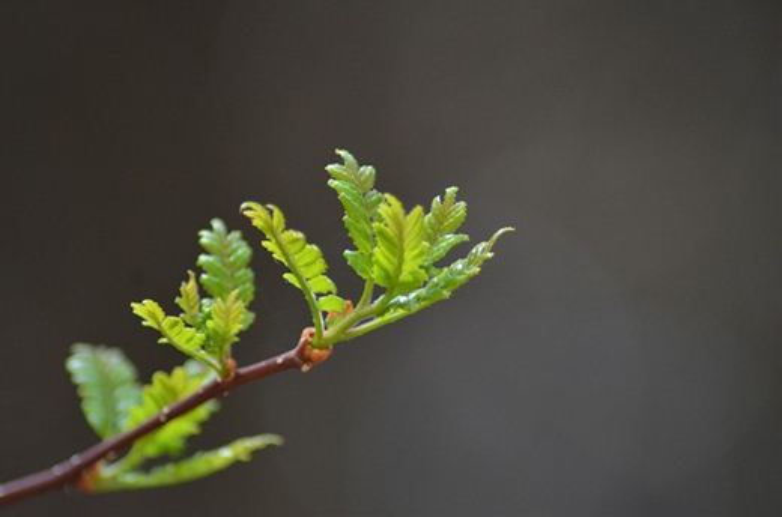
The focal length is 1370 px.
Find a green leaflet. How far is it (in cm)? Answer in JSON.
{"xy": [188, 466], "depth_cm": 14.4}
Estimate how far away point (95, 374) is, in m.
0.156
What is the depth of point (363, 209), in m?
0.115
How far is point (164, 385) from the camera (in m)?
0.133
